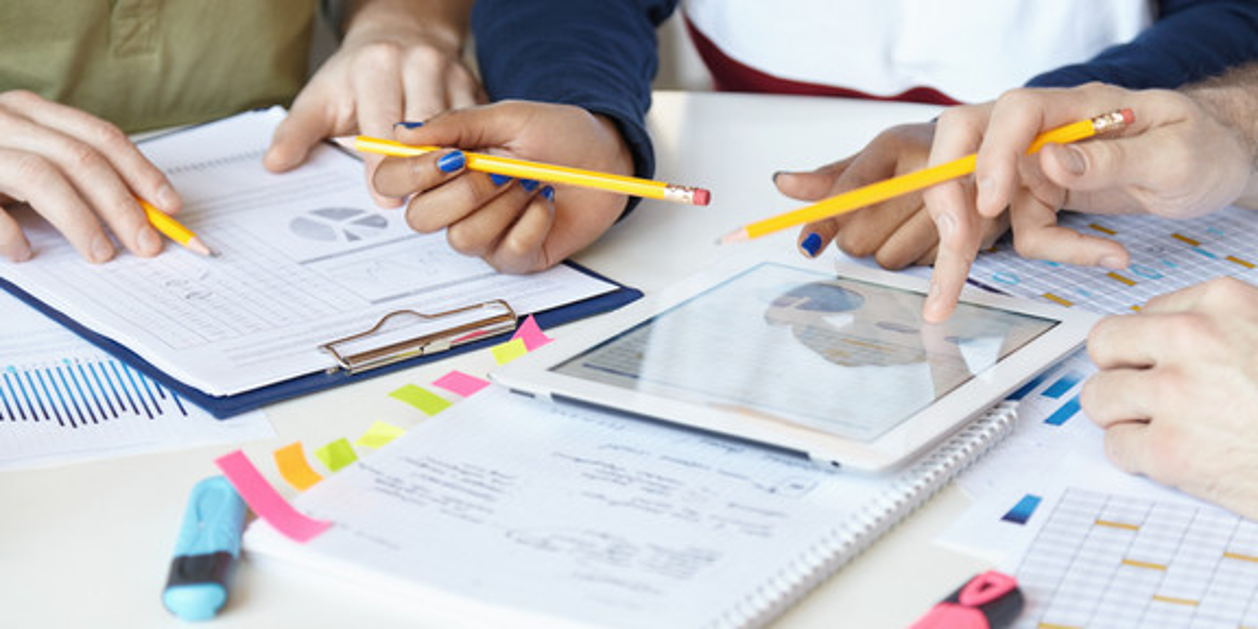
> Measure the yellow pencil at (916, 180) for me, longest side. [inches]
Maybe 7.6 inches.
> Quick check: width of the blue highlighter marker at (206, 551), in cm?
The blue highlighter marker at (206, 551): about 2.4 centimetres.
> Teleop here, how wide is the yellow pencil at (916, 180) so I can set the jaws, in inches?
roughly 0.3 inches
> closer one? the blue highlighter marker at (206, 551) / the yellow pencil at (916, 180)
The blue highlighter marker, it seems.
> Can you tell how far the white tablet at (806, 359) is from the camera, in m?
Around 0.864 metres.
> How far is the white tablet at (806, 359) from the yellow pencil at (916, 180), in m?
Best guess: 0.106 metres.
